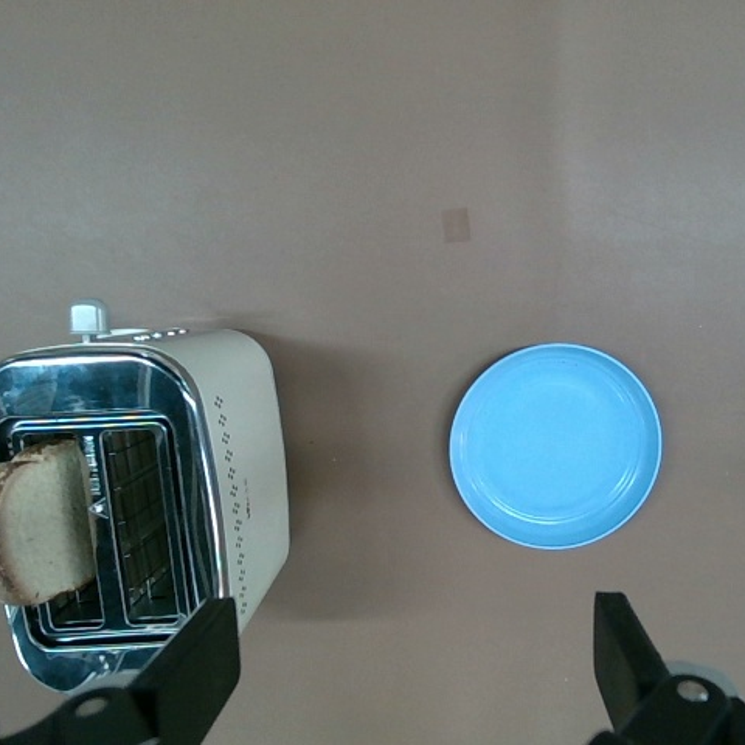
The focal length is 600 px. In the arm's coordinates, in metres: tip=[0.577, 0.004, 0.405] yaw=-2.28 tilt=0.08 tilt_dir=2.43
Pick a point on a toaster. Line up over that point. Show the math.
Toaster: pixel (171, 415)
Going straight down, the gripper lands at: (447, 371)
Error right in the picture: about -0.176 m
Error up in the picture: about 0.002 m
Picture right, in the arm's axes = (cos(yaw), sin(yaw)) = (cos(-2.28), sin(-2.28)) = (-0.651, -0.759)
Picture up, in the arm's axes = (-sin(yaw), cos(yaw)) = (0.759, -0.651)
Move = error right * picture right + error up * picture up = -0.176 * (-0.651, -0.759) + 0.002 * (0.759, -0.651) = (0.116, 0.132) m
New position = tip + move = (0.577, 0.004) + (0.116, 0.132) = (0.693, 0.136) m
Distance to move = sqrt(0.116^2 + 0.132^2) = 0.176 m
Already lined up (within 0.02 m)? 0.176 >= 0.02, so no
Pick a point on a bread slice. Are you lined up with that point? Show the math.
Bread slice: pixel (30, 519)
Going straight down, the gripper lands at: (447, 371)
Error right in the picture: about -0.259 m
Error up in the picture: about -0.058 m
Picture right, in the arm's axes = (cos(yaw), sin(yaw)) = (cos(-2.28), sin(-2.28)) = (-0.651, -0.759)
Picture up, in the arm's axes = (-sin(yaw), cos(yaw)) = (0.759, -0.651)
Move = error right * picture right + error up * picture up = -0.259 * (-0.651, -0.759) + (-0.058) * (0.759, -0.651) = (0.125, 0.234) m
New position = tip + move = (0.577, 0.004) + (0.125, 0.234) = (0.702, 0.238) m
Distance to move = sqrt(0.125^2 + 0.234^2) = 0.265 m
Lined up (within 0.02 m)? 0.265 >= 0.02, so no
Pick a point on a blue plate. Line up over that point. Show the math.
Blue plate: pixel (554, 438)
Going straight down, the gripper lands at: (447, 371)
Error right in the picture: about 0.101 m
Error up in the picture: about -0.066 m
Picture right, in the arm's axes = (cos(yaw), sin(yaw)) = (cos(-2.28), sin(-2.28)) = (-0.651, -0.759)
Picture up, in the arm's axes = (-sin(yaw), cos(yaw)) = (0.759, -0.651)
Move = error right * picture right + error up * picture up = 0.101 * (-0.651, -0.759) + (-0.066) * (0.759, -0.651) = (-0.116, -0.034) m
New position = tip + move = (0.577, 0.004) + (-0.116, -0.034) = (0.461, -0.030) m
Distance to move = sqrt((-0.116)^2 + (-0.034)^2) = 0.121 m
Already lined up (within 0.02 m)? 0.121 >= 0.02, so no
